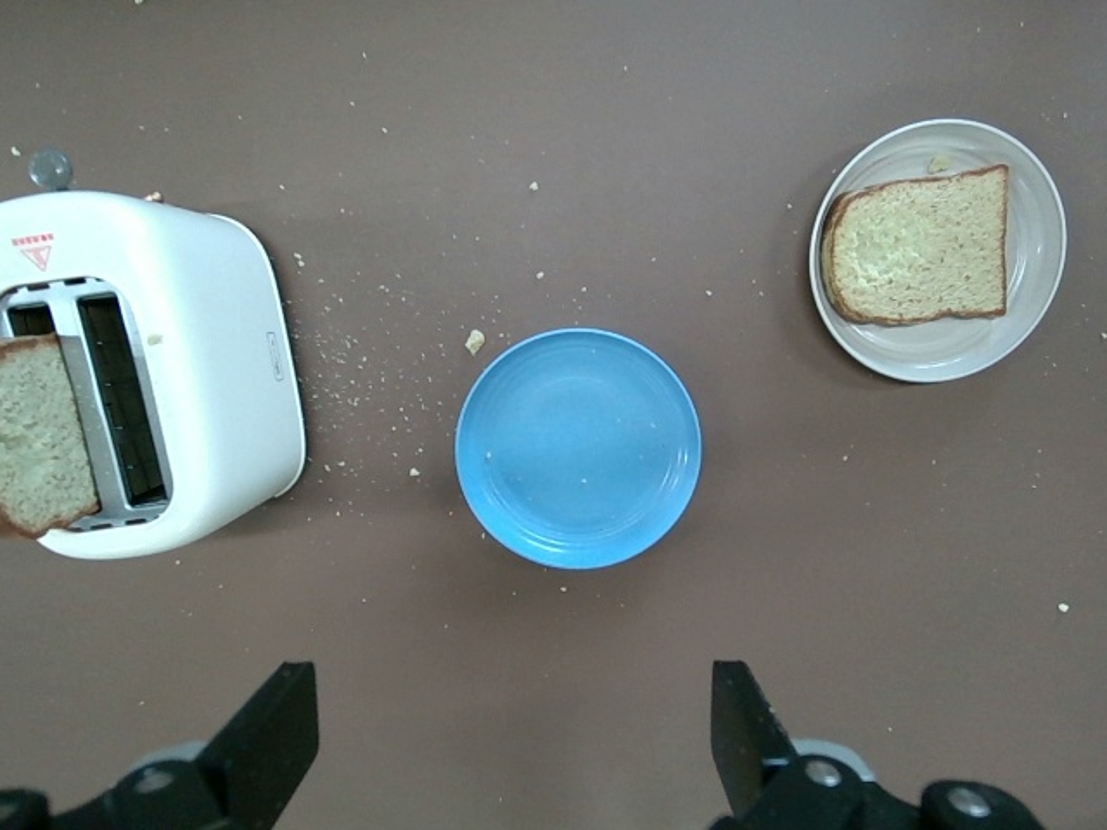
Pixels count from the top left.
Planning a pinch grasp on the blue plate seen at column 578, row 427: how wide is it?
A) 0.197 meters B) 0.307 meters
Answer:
A) 0.197 meters
